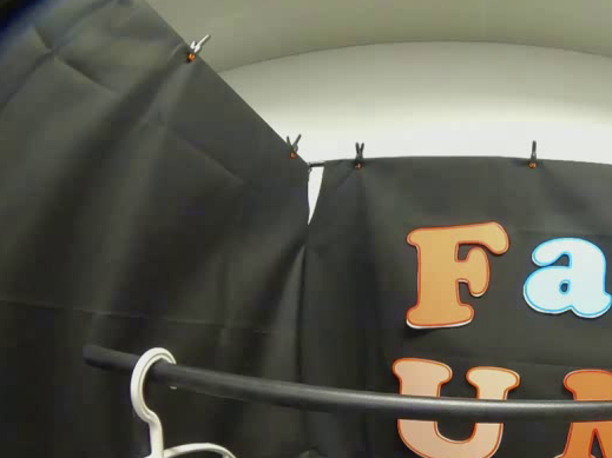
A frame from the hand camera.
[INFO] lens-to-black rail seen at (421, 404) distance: 21 centimeters
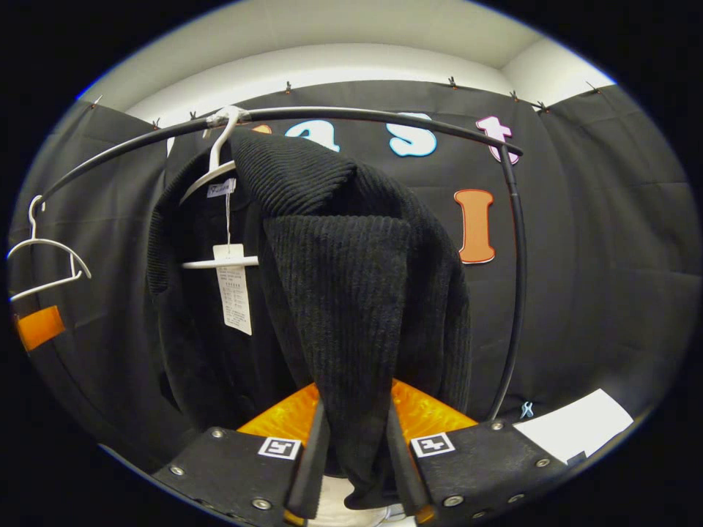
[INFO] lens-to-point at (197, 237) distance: 21 centimeters
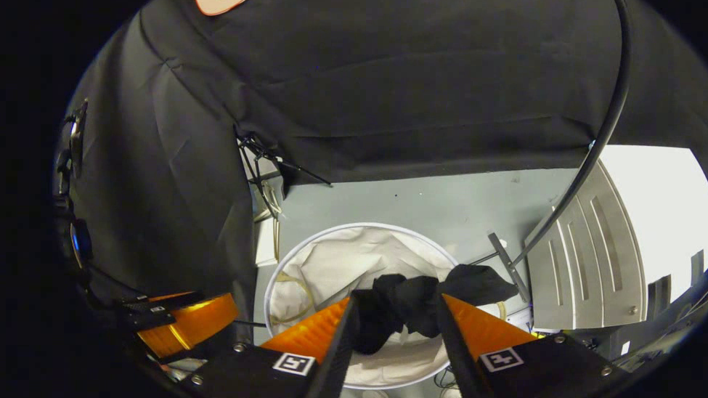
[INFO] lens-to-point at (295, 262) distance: 48 centimeters
